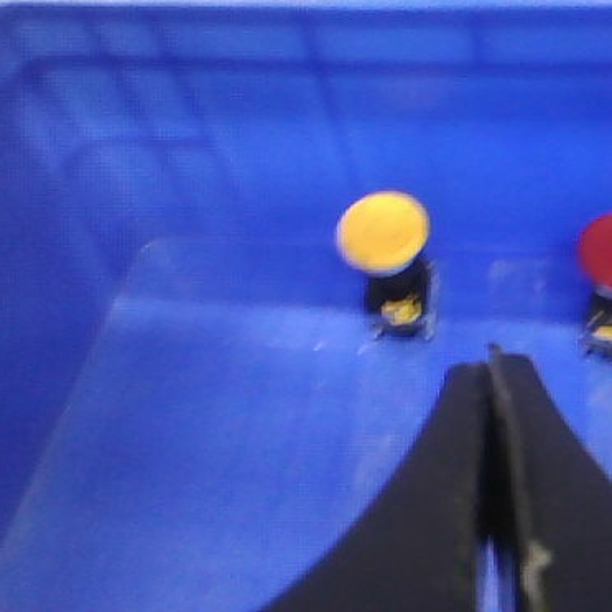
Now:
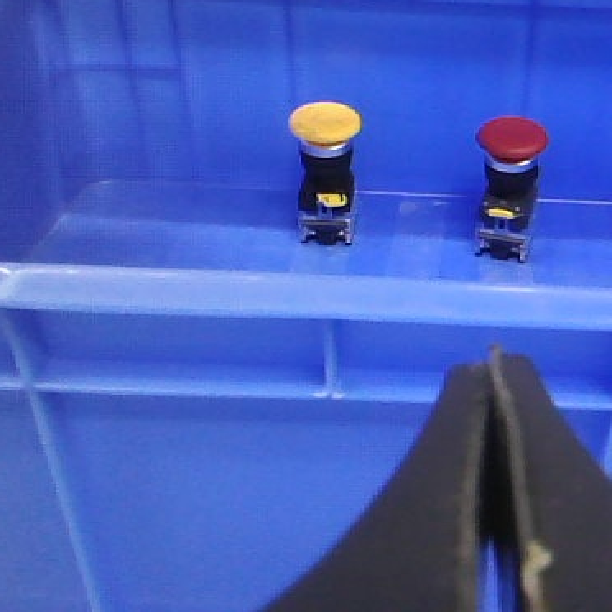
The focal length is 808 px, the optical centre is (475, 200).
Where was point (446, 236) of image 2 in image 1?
[547, 323]
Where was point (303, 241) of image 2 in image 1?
[376, 337]
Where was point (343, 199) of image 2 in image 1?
[416, 310]
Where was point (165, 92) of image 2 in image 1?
[199, 162]
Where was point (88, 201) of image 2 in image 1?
[141, 275]
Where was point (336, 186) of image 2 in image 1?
[407, 290]
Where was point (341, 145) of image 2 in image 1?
[402, 263]
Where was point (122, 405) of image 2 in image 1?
out of view
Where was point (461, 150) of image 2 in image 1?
[560, 213]
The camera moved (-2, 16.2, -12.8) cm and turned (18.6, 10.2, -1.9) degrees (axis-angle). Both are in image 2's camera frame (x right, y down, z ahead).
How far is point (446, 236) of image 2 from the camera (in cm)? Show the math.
Match in image 1: (547, 323)
Lens distortion: small
With the camera's turn undone = (547, 323) rotated by (-18.6, -10.2, 1.9) degrees = (392, 617)
Shift in y = 617 - 236 = 381 px
Pixels from centre = 617 - 200 = 417 px
Depth = (focal length * move down - pixels from centre * move ahead) / shift = (808 * 16.2 - 417 * (-12.8)) / 381 = (13089.6 - (-5337.6)) / 381 = 18427.2 / 381 = 48.4 cm
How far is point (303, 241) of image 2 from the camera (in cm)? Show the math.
Match in image 1: (376, 337)
Lens distortion: small
With the camera's turn undone = (376, 337) rotated by (-18.6, -10.2, 1.9) degrees = (192, 641)
Shift in y = 641 - 241 = 400 px
Pixels from centre = 641 - 200 = 441 px
Depth = (focal length * move down - pixels from centre * move ahead) / shift = (808 * 16.2 - 441 * (-12.8)) / 400 = (13089.6 - (-5644.8)) / 400 = 18734.4 / 400 = 46.8 cm
